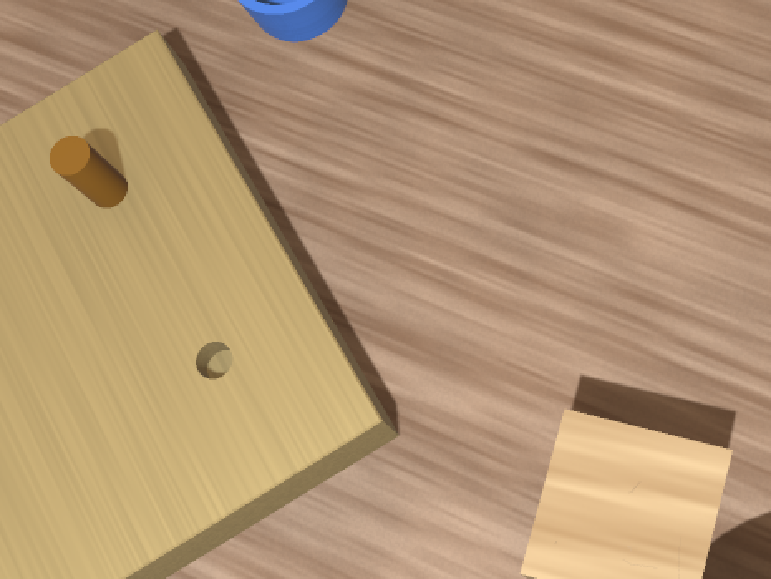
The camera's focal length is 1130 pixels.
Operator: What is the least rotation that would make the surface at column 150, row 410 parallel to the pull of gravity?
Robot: About 90 degrees
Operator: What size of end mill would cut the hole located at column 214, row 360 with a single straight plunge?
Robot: About 0.9 centimetres
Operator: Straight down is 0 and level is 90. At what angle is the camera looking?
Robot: About 23 degrees
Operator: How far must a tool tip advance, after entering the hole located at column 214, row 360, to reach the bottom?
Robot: About 0.8 centimetres
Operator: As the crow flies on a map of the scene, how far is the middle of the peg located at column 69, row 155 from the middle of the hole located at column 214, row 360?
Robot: About 5.6 centimetres
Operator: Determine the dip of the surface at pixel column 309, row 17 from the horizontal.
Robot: About 84 degrees
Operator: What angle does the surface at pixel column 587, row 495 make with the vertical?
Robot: About 90 degrees
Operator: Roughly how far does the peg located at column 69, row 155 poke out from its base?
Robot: About 2.1 centimetres
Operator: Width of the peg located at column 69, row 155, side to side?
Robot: About 1.0 centimetres
